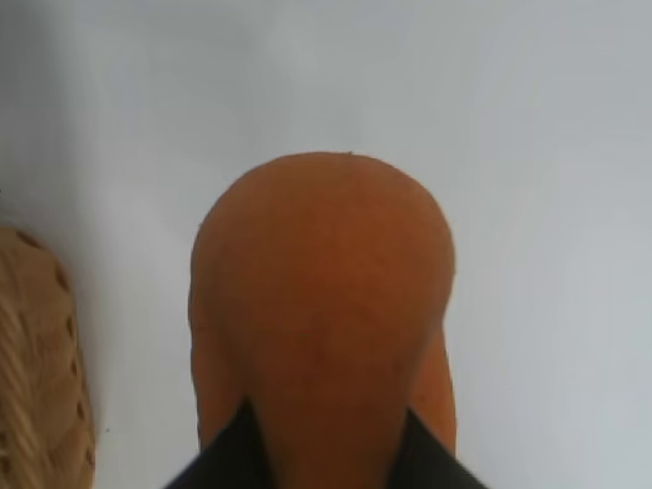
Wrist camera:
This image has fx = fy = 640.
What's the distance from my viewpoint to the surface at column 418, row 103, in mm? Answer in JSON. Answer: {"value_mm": 271}
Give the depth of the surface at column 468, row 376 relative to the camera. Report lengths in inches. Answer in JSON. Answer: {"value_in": 11.3}
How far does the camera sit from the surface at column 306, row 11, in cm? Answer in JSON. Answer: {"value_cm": 27.2}
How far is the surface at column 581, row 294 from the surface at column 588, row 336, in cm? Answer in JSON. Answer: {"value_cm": 1.9}
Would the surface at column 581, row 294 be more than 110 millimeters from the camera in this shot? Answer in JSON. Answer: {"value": true}
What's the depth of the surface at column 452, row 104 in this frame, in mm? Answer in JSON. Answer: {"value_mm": 270}
